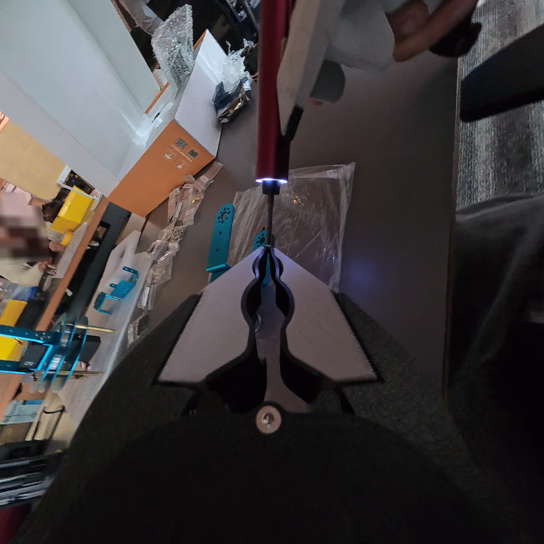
depth reading for the small screw located at x=268, y=245: 5.4 inches
distance from camera to the orange-and-white box located at x=176, y=153: 16.1 inches
depth reading for the point at x=426, y=208: 6.1 inches
the point at x=368, y=39 depth from viewpoint: 4.6 inches
less depth (the point at x=399, y=397 vs the point at x=429, y=303): the point at x=399, y=397
distance camera to the point at x=401, y=0: 5.3 inches
distance between the point at x=399, y=397 and the small screw located at x=268, y=245: 3.9 inches
the point at x=106, y=325 observed depth: 17.7 inches
